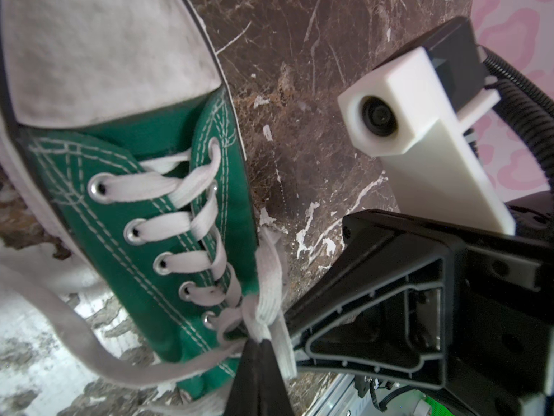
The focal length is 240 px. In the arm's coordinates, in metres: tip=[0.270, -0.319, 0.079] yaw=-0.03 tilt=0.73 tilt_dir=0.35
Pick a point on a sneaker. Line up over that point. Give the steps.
Sneaker: at (103, 101)
Where the gripper would land: (235, 338)
Gap right in the picture: about -0.036 m
Gap up in the picture: about 0.086 m
Picture right, in the arm's axes = (cos(yaw), sin(yaw)) = (cos(-0.03), sin(-0.03)) = (1.000, -0.030)
Picture up, in the arm's axes = (-sin(yaw), cos(yaw)) = (0.030, 1.000)
Move = gap right * picture right + gap up * picture up = -0.036 * (1.000, -0.030) + 0.086 * (0.030, 1.000) = (-0.033, 0.087) m
Target = tip + move = (0.270, -0.319) + (-0.033, 0.087) = (0.237, -0.232) m
Length of the move = sqrt((-0.033)^2 + 0.087^2) = 0.093 m
Lined up to begin with (within 0.02 m)? 0.093 >= 0.02, so no
